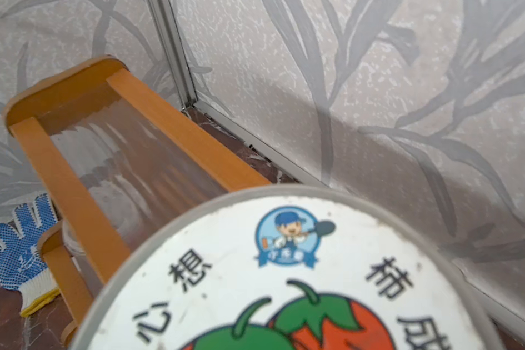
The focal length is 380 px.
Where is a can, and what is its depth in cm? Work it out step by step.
Position in the image: (288, 329)
Edges: (84, 321), (489, 321)
Apparent span = 489 - 84 = 405 px
True span: about 8.1 cm
Depth = focal length * true span / apparent span = 380 * 8.1 / 405 = 7.6 cm
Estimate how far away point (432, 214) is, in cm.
48.4
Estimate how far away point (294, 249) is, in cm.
8.6
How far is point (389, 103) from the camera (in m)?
0.45
